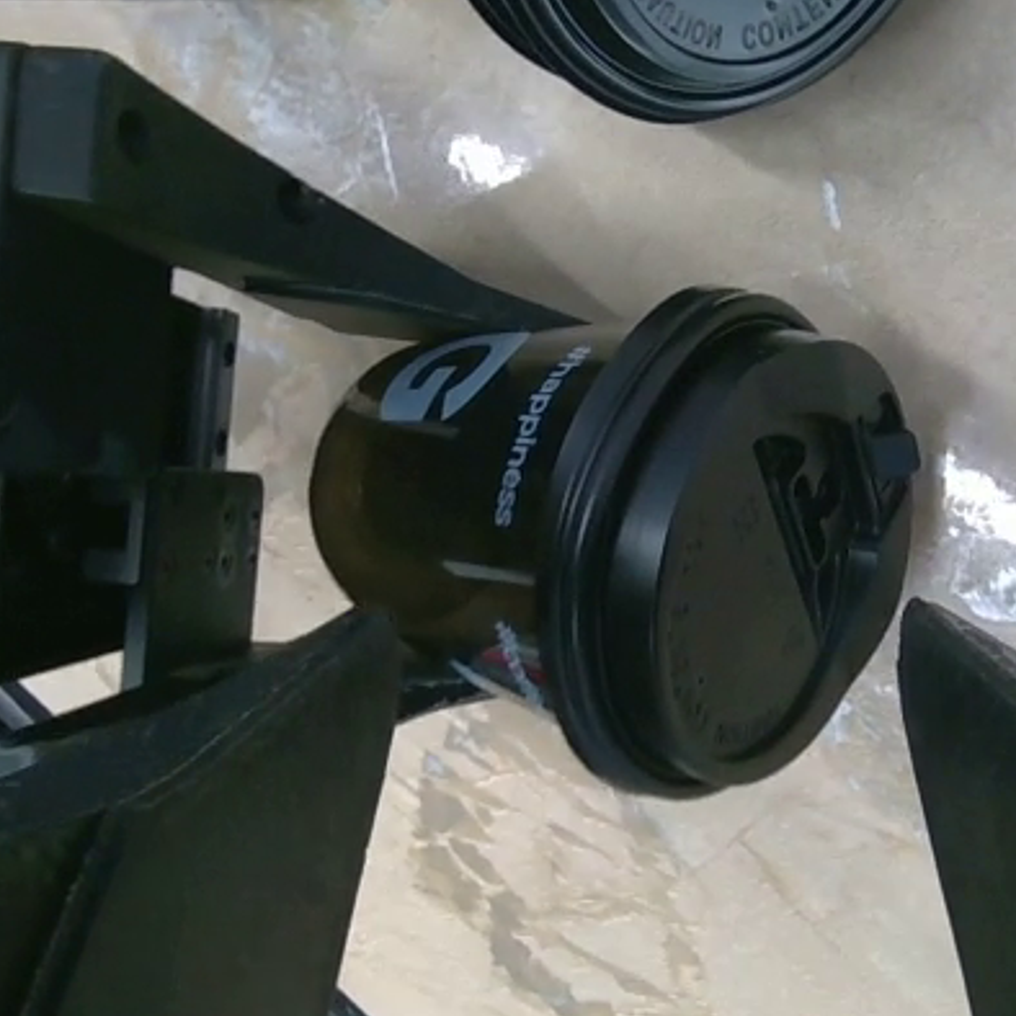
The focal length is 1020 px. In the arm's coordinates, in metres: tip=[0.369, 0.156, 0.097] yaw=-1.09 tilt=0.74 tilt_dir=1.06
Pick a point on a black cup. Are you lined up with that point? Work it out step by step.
Black cup: at (643, 527)
Where the gripper would land, going straight down: (645, 625)
Error right in the image ≈ 0.002 m
Error up in the image ≈ 0.017 m
Image right, in the arm's axes = (cos(yaw), sin(yaw)) = (cos(-1.09), sin(-1.09)) = (0.462, -0.887)
Image up, in the arm's axes = (-sin(yaw), cos(yaw)) = (0.887, 0.462)
Move = error right * image right + error up * image up = 0.002 * (0.462, -0.887) + 0.017 * (0.887, 0.462) = (0.016, 0.006) m
New position = tip + move = (0.369, 0.156) + (0.016, 0.006) = (0.385, 0.162) m
Distance to move = sqrt(0.016^2 + 0.006^2) = 0.017 m
Lined up (within 0.02 m)? 0.017 < 0.02, so yes
